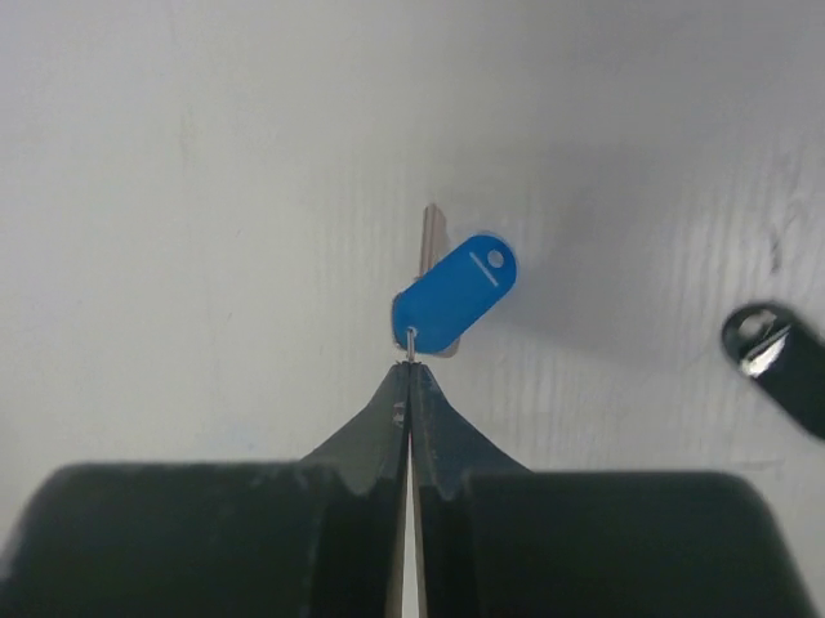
The estimated distance from the black-tagged key @ 777,348 to the blue-tagged key @ 454,294 is 4 in.
From one end to the other, the blue-tagged key @ 454,294 is roughly 2 in.
